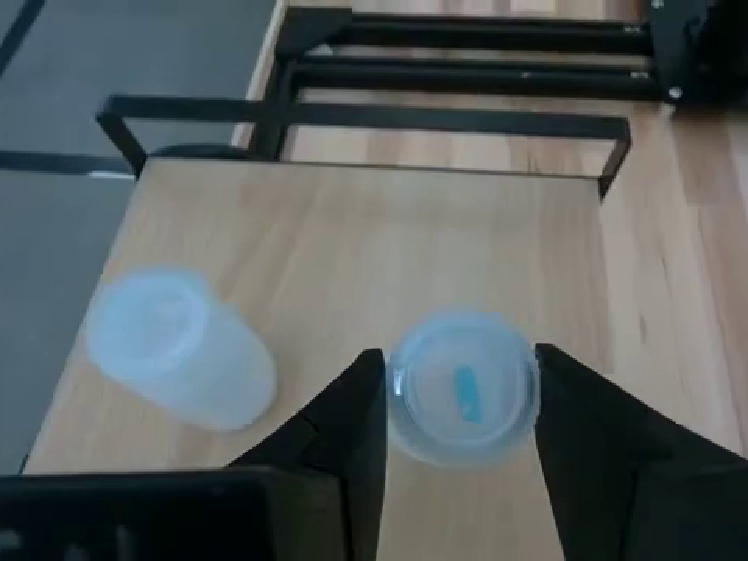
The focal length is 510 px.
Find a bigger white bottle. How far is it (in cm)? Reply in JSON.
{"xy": [175, 345], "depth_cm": 12.1}
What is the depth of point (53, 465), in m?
0.166
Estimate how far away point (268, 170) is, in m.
0.217
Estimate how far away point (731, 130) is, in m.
0.404
